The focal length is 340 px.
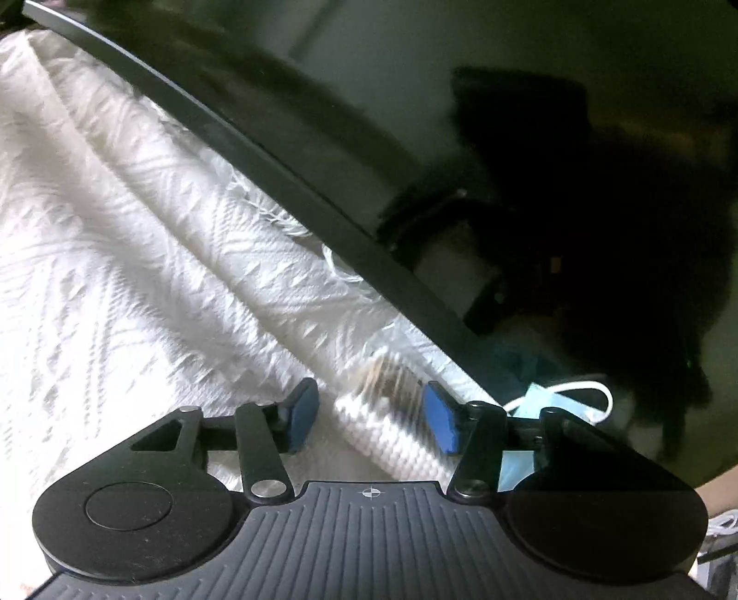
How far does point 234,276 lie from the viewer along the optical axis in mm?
161

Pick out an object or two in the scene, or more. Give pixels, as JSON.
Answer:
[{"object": "small packet", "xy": [392, 385]}]

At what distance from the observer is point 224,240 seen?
16.0cm

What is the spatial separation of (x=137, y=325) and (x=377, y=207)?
0.11m

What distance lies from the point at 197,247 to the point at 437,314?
11.9 centimetres

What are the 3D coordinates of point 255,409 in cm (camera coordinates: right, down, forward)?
(-3.4, 3.0, 9.5)

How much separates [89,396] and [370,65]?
0.533 feet

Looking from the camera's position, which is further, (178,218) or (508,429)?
(178,218)

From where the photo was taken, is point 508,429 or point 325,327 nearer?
point 508,429

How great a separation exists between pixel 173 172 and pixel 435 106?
0.14 meters

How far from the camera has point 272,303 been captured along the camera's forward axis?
6.64 inches

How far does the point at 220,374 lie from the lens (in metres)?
0.14

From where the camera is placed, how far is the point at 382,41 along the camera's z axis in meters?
0.09

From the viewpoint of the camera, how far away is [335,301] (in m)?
0.18

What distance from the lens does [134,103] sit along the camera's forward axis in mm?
144

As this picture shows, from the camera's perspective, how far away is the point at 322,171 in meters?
0.13

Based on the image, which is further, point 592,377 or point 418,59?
point 592,377

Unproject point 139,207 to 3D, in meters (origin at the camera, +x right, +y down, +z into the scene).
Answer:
(-0.118, -0.050, 0.142)
